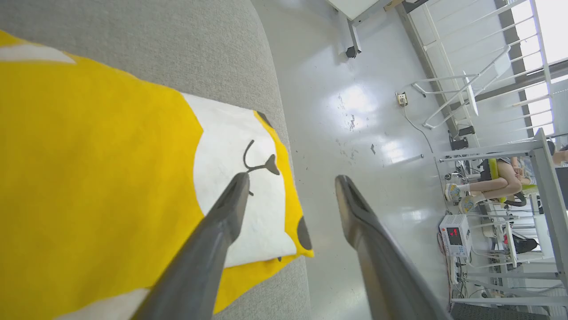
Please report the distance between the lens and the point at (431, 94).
~2171 millimetres
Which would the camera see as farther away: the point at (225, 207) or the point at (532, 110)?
the point at (532, 110)
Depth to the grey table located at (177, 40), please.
~173 millimetres
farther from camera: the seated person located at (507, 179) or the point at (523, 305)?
the seated person located at (507, 179)
